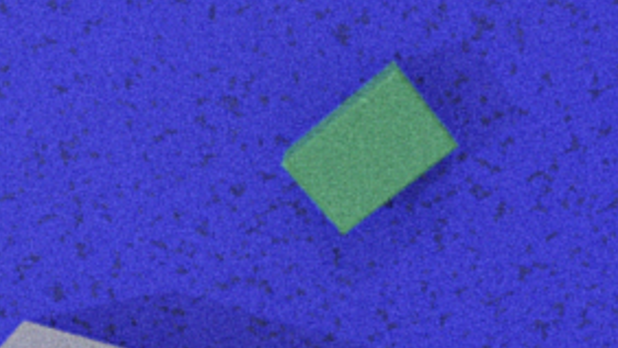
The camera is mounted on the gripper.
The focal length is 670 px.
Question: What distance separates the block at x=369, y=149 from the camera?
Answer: 16.9 centimetres

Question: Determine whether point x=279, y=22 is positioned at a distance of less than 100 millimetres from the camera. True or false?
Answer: False

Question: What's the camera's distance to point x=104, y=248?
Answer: 19.7 centimetres

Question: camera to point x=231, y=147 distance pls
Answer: 18.7 centimetres

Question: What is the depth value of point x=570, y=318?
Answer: 19.7 centimetres

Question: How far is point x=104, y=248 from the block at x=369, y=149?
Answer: 8.4 centimetres

